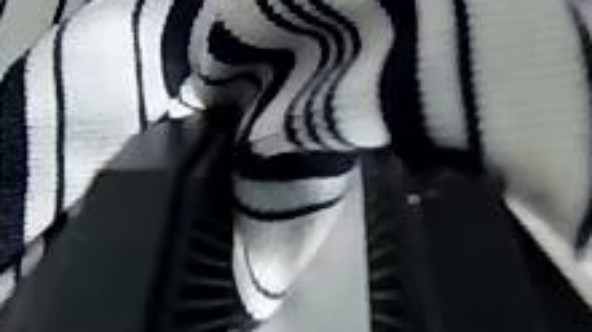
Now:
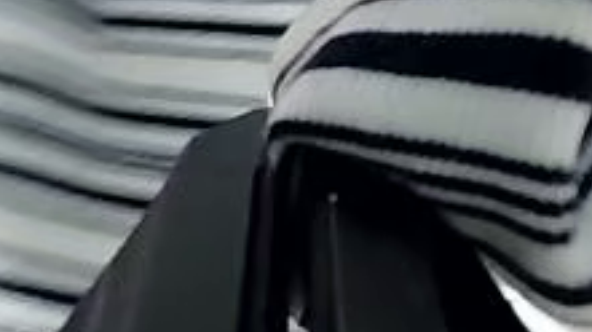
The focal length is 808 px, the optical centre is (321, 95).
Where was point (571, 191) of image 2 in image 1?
moved
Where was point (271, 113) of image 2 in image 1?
moved
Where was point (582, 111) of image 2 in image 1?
moved
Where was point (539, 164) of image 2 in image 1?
moved
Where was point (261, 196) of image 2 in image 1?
on the gripper
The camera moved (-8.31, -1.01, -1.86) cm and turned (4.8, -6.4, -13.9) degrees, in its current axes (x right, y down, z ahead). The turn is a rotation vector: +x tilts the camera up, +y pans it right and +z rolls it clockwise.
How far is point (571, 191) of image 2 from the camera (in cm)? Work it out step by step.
In image 1: it moved, so can't triangulate
Depth: about 6.9 cm
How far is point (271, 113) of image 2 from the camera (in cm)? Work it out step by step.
In image 1: it moved, so can't triangulate
Depth: about 7.7 cm
